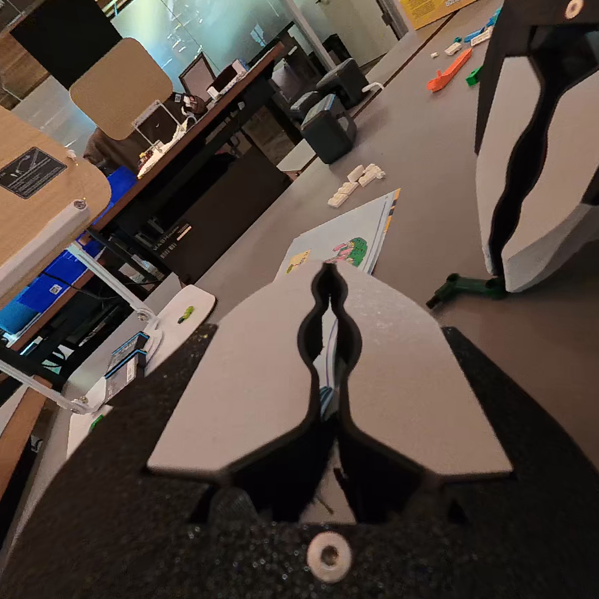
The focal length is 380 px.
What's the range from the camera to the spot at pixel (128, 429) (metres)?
about 0.073 metres

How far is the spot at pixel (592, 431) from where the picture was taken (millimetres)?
about 118 millimetres

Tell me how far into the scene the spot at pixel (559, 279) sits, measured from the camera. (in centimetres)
about 16.1 centimetres

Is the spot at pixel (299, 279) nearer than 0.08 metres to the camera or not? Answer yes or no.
no

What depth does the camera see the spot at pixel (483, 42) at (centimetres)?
about 42.0 centimetres

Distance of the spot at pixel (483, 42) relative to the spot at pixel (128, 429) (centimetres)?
about 53.3 centimetres

